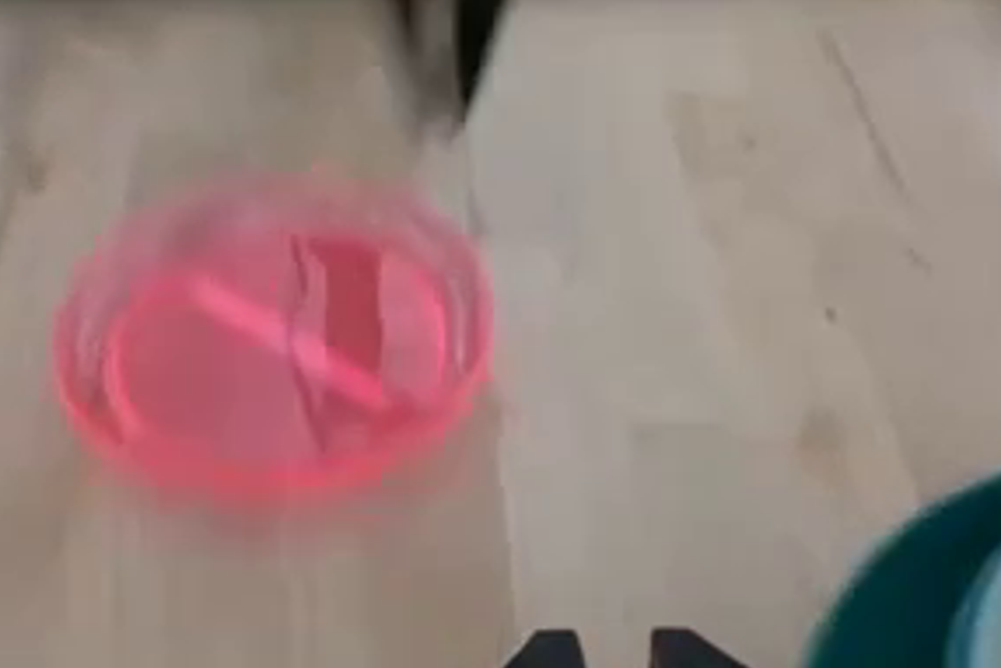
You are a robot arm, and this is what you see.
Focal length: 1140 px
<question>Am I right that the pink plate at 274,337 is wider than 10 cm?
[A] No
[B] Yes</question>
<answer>B</answer>
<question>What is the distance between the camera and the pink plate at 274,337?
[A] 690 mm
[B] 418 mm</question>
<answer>B</answer>
